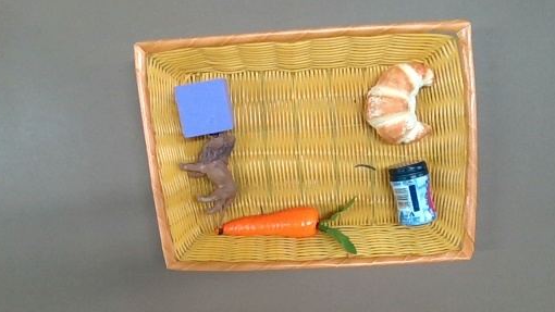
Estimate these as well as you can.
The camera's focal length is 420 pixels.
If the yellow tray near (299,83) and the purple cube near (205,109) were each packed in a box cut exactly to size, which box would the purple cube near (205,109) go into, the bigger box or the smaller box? The smaller box.
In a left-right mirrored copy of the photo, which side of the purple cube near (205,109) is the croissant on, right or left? Left.
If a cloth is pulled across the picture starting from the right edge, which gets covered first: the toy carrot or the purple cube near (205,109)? The toy carrot.
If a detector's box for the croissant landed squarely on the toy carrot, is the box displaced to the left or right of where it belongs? Left.
